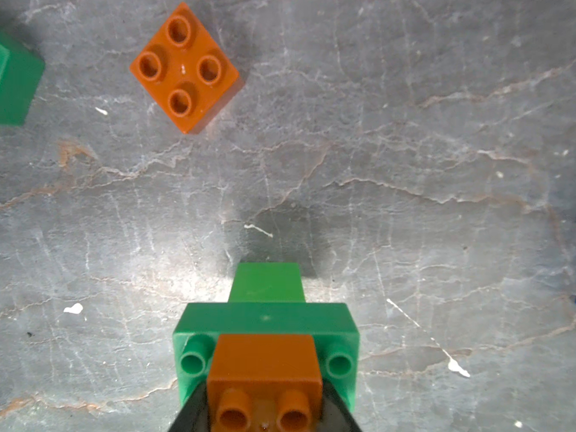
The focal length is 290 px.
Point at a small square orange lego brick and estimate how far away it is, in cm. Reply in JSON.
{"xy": [182, 68], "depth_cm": 11.1}
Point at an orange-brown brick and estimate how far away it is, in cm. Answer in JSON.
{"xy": [264, 383], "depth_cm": 7.9}
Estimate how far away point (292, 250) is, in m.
0.15
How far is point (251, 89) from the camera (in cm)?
12.9
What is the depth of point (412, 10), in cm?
11.8
